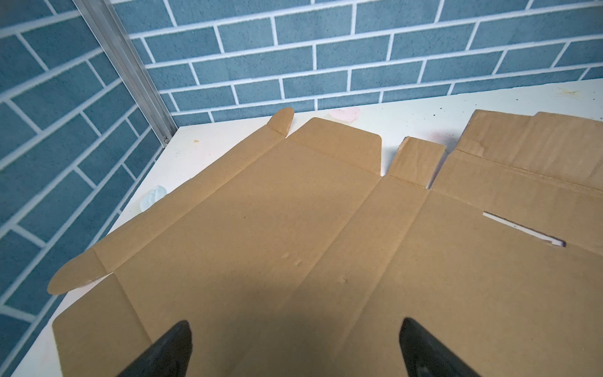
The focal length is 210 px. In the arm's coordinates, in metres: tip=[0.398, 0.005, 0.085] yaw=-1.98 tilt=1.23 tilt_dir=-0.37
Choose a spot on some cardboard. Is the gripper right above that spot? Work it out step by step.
Cardboard: pixel (294, 250)
Where the gripper would land: (302, 362)
Error right in the picture ≈ -0.005 m
Error up in the picture ≈ 0.086 m
Picture right, in the arm's axes = (cos(yaw), sin(yaw)) = (cos(-1.98), sin(-1.98)) = (-0.398, -0.917)
Picture up, in the arm's axes = (-sin(yaw), cos(yaw)) = (0.917, -0.398)
Move = error right × picture right + error up × picture up = -0.005 × (-0.398, -0.917) + 0.086 × (0.917, -0.398) = (0.081, -0.030) m
Goal = tip + move = (0.398, 0.005) + (0.081, -0.030) = (0.479, -0.025) m
Length of the move = √(0.081² + (-0.030)²) = 0.086 m
Lined up (within 0.02 m)? 0.086 ≥ 0.02, so no
